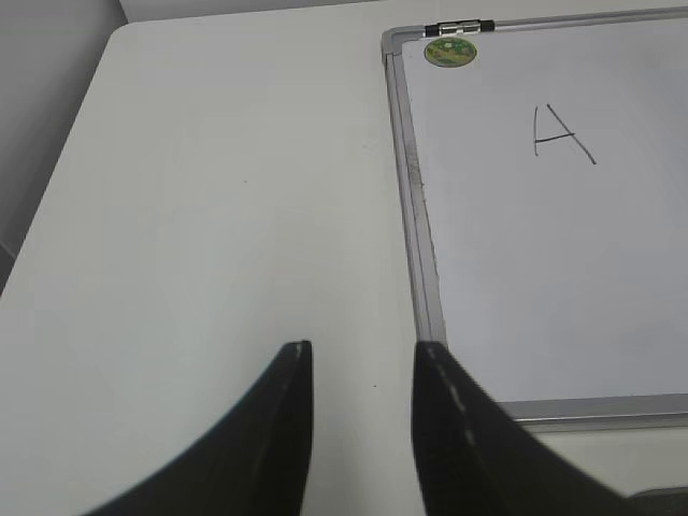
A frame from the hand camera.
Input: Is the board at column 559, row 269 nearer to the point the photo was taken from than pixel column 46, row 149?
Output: Yes
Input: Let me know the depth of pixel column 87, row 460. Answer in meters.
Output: Approximately 0.331 m
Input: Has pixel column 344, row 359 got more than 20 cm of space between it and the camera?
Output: Yes
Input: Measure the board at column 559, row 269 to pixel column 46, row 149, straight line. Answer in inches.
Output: Approximately 20.9 in
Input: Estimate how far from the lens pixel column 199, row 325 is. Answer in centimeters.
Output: Approximately 38.4 cm
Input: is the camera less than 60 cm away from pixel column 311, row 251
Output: Yes
